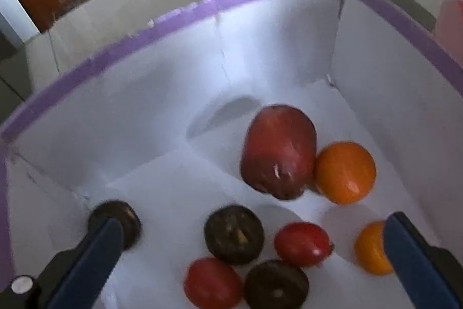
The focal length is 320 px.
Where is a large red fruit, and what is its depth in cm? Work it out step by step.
Pixel: (278, 153)
Edge pixels: (273, 196), (286, 104)
Apparent span = √((286 − 273)² + (196 − 104)²) = 93 px
Actual span ≈ 6.6 cm
Distance from the camera = focal length × actual span ÷ apparent span = 320 × 6.6 ÷ 93 = 22.7 cm
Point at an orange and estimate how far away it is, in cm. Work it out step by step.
Pixel: (344, 173)
Edge pixels: (345, 141), (345, 205)
Apparent span = 205 − 141 = 64 px
Actual span ≈ 4.6 cm
Distance from the camera = focal length × actual span ÷ apparent span = 320 × 4.6 ÷ 64 = 23.0 cm
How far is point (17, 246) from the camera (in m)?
0.129
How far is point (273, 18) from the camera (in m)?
0.201
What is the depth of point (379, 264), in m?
0.197
